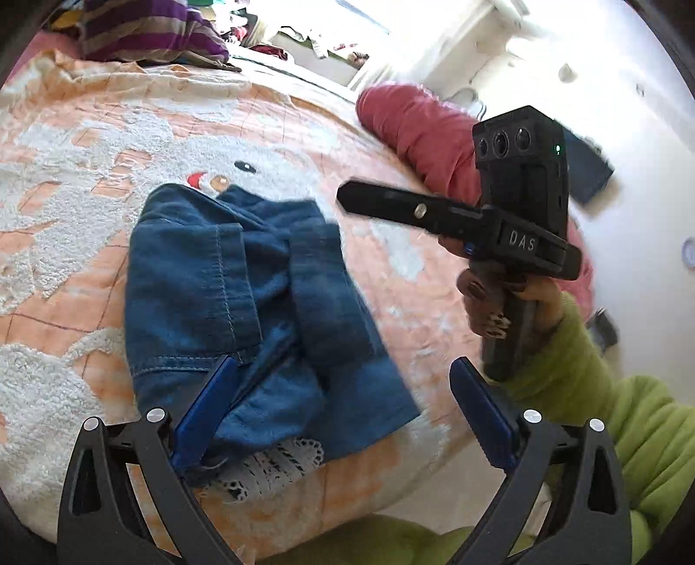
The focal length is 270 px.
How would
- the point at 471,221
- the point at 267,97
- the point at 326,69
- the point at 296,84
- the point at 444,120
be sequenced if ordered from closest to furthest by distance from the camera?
the point at 471,221, the point at 267,97, the point at 444,120, the point at 296,84, the point at 326,69

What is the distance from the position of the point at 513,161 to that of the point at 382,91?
0.814m

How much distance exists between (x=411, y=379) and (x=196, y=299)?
18.5cm

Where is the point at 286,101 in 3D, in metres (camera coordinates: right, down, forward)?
(-0.144, -0.455, 0.535)

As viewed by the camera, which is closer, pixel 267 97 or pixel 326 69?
pixel 267 97

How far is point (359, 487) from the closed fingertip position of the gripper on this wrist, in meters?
0.099

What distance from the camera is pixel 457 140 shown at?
0.614 m

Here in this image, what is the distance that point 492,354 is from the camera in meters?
0.175

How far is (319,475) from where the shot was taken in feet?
0.440

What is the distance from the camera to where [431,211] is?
11.4cm

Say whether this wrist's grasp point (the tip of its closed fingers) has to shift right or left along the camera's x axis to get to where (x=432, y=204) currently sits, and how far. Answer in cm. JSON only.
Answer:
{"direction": "right", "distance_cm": 4.0}

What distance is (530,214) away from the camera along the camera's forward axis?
138 millimetres

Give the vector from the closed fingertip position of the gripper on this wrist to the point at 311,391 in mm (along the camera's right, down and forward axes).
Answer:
(-19, 25, 13)

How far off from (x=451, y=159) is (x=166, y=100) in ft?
2.273

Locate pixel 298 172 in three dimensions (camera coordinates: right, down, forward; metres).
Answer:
(-0.069, -0.167, 0.364)

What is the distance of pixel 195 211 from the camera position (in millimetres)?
159

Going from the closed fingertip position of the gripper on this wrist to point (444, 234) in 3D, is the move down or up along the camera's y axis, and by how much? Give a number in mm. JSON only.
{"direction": "up", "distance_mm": 58}

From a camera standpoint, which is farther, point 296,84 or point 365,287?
point 296,84

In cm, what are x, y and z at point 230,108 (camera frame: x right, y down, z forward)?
(-21.8, -33.6, 38.8)

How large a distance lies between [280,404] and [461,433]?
0.627ft

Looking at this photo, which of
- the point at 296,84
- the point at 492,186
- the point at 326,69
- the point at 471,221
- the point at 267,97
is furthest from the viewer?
the point at 326,69

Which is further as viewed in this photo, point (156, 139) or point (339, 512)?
point (156, 139)

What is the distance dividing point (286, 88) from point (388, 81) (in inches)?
90.47

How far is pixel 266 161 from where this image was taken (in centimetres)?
33.6

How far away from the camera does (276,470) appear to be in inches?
4.63

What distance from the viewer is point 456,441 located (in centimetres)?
20.7

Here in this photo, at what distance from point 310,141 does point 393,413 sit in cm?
48.9
